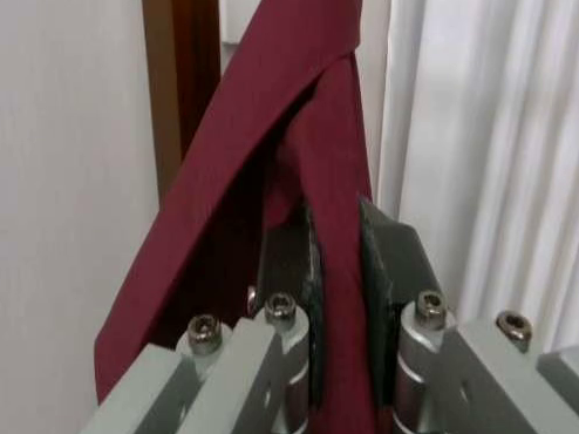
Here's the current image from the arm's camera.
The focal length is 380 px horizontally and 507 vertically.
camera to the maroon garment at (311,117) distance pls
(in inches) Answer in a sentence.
The estimated depth of the maroon garment at (311,117) from the camera is 4.7 inches.
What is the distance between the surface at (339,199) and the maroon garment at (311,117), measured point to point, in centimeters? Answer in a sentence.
Going straight from the surface at (339,199) to the maroon garment at (311,117) covers 2.2 centimeters.
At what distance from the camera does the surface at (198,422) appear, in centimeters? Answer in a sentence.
The range from the camera to the surface at (198,422) is 6.3 centimeters.
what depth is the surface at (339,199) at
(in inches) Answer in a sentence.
In this image, the depth of the surface at (339,199) is roughly 4.5 inches.
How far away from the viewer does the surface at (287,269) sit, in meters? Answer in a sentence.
From the lens, the surface at (287,269) is about 0.103 meters away.
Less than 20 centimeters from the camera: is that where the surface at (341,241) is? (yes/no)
yes
